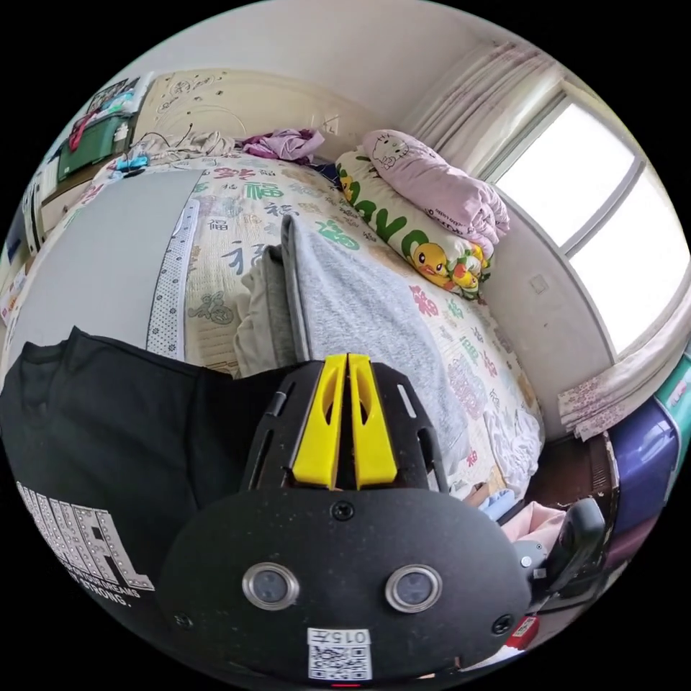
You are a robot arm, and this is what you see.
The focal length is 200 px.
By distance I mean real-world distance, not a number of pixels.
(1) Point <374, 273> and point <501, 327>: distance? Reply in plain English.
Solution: Looks like 1074 millimeters.
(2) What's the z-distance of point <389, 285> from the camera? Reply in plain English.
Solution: The depth is 322 millimeters.
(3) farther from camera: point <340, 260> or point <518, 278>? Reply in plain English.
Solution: Point <518, 278> is the more distant one.
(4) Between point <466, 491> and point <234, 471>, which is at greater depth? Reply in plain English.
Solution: That's point <466, 491>.
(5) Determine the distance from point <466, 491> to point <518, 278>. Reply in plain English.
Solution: Best guess: 1136 millimeters.
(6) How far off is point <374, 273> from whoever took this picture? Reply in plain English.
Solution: Somewhere near 312 millimeters.
